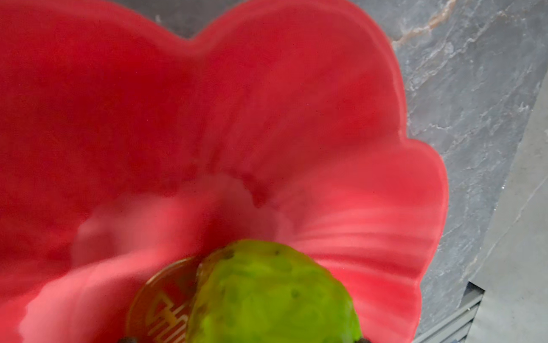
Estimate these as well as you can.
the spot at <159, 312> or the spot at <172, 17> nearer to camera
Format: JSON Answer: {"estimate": "spot at <172, 17>"}
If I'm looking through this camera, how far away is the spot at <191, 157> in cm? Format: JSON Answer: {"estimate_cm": 11.1}
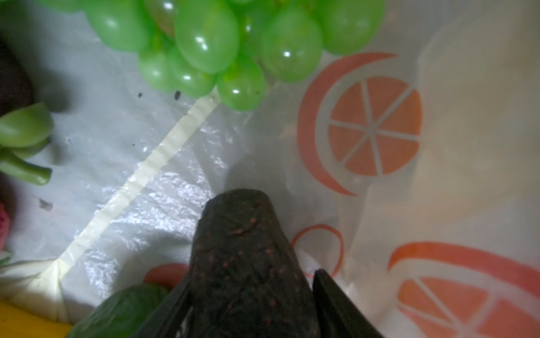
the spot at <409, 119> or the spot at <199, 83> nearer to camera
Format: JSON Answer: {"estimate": "spot at <199, 83>"}
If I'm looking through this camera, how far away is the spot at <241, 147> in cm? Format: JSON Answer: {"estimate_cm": 9.8}
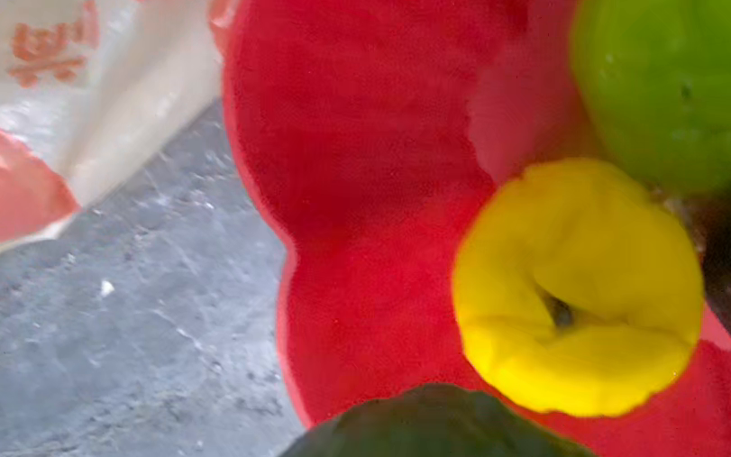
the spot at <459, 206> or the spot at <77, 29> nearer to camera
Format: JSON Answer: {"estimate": "spot at <77, 29>"}
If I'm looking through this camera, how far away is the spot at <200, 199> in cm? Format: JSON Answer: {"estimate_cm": 23.2}
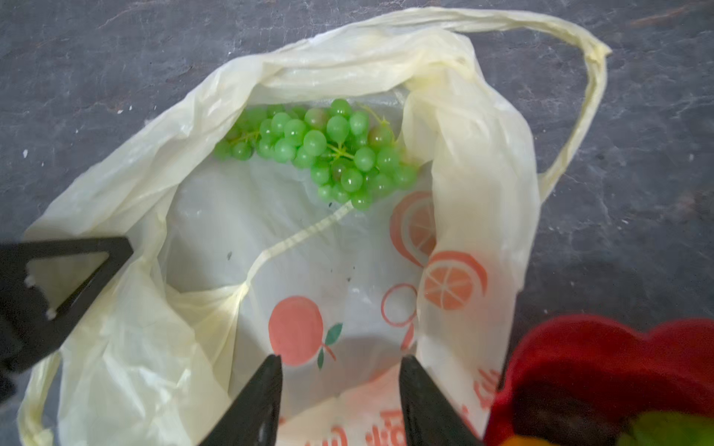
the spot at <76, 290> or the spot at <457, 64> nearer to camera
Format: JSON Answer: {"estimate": "spot at <457, 64>"}
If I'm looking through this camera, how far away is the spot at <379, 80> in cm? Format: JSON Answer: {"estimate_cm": 15.1}
